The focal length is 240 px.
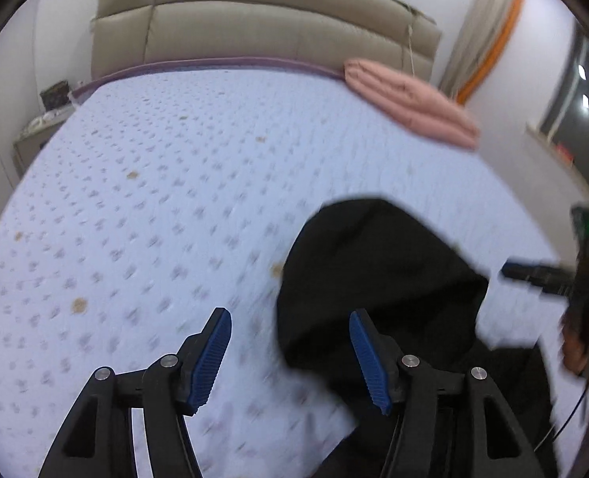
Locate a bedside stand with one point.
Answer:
[41, 133]

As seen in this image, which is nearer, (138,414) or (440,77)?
(138,414)

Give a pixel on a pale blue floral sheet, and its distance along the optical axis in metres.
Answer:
(159,200), 0.284 metres

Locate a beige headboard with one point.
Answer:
(265,30)

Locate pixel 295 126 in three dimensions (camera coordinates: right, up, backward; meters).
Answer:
(0.003, 0.260, -0.519)

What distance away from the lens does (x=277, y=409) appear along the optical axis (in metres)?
0.167

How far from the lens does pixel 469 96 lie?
4.519 feet

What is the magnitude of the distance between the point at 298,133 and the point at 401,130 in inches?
18.46

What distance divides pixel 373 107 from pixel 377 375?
1017 millimetres

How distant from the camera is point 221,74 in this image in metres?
0.721

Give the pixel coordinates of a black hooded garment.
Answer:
(376,278)

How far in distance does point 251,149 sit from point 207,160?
0.086m

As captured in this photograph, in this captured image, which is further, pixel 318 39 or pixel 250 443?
pixel 318 39

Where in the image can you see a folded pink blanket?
[408,102]

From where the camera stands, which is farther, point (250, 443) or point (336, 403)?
point (336, 403)

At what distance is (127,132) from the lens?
0.380 meters

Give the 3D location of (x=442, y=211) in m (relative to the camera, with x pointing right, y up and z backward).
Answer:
(0.308, 0.060, -0.438)

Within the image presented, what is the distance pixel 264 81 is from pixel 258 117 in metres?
0.365

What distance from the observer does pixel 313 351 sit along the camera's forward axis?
18.1cm

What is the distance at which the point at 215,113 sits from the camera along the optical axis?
0.488 meters

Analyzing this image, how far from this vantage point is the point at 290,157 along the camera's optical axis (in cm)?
41.9

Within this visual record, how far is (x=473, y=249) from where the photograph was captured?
38.4 centimetres
